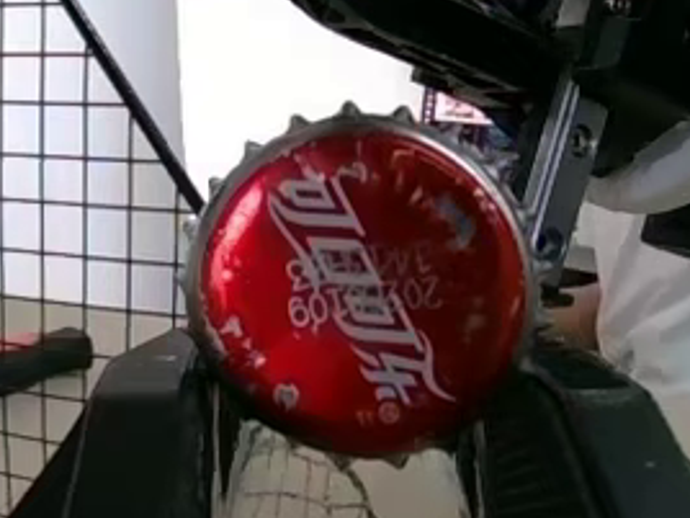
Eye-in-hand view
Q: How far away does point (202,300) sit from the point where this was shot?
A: roughly 7.5 centimetres
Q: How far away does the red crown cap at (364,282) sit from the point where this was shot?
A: roughly 7.6 centimetres
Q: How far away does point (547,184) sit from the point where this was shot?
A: roughly 16.5 centimetres
